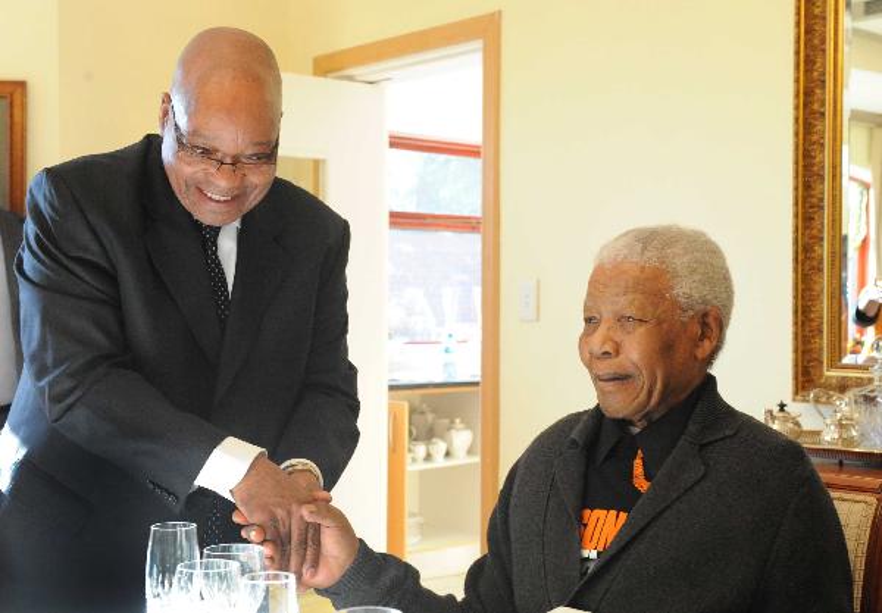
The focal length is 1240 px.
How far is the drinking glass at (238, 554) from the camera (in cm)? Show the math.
Edges: (203, 558), (264, 558)
True size ≈ 7.0 cm
Size in pixels = 264 - 203 = 61 px
Distance = focal length · true size / size in pixels = 1240 · 7.0 / 61 = 142.3 cm
